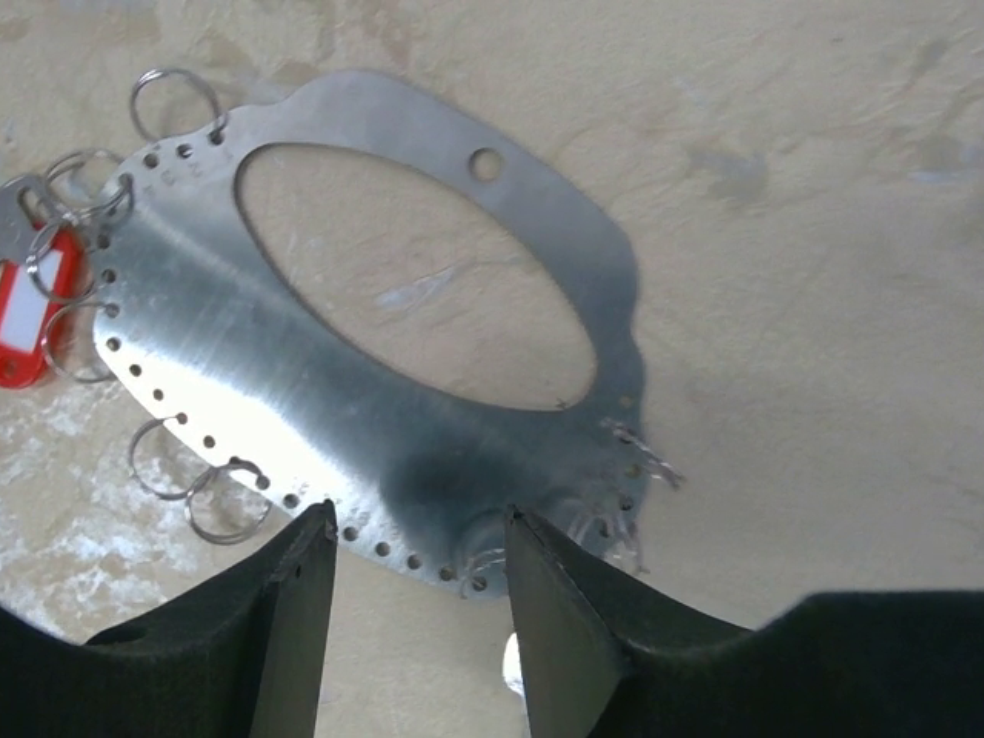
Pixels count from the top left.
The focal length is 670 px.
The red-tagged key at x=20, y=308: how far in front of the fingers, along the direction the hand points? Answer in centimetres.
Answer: The red-tagged key at x=20, y=308 lies ahead of the gripper tips, along the gripper axis, by 6.0 centimetres.
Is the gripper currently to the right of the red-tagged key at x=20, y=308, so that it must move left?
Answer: Yep
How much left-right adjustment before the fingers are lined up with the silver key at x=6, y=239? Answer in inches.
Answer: The left-right offset of the silver key at x=6, y=239 with respect to the end effector is 4.6 inches left.
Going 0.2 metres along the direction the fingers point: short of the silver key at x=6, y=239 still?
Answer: Nope
